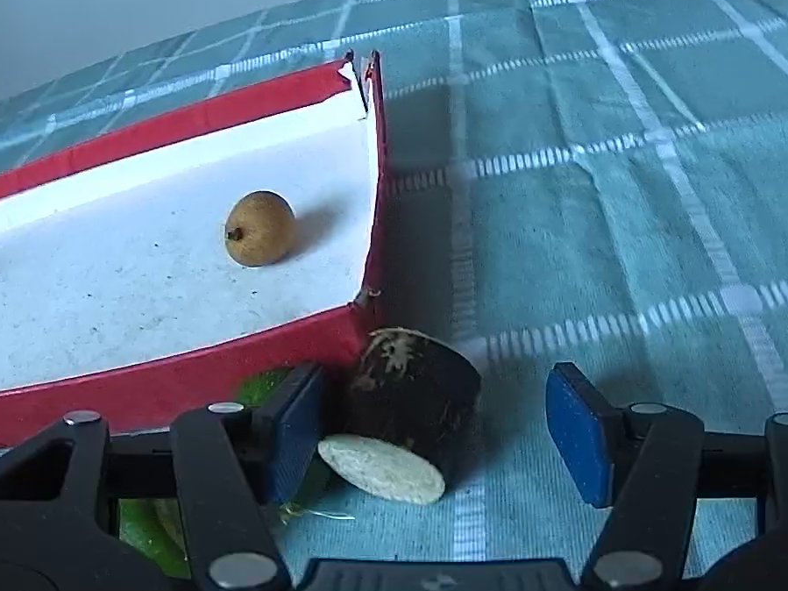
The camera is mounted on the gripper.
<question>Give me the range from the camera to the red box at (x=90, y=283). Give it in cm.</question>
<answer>28 cm, roughly.</answer>
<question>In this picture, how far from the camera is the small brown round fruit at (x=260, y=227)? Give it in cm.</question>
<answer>The depth is 25 cm.</answer>
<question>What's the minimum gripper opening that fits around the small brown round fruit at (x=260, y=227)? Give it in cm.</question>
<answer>That'd be about 3 cm.</answer>
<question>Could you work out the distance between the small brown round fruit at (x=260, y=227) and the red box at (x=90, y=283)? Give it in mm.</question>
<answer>104 mm or so.</answer>
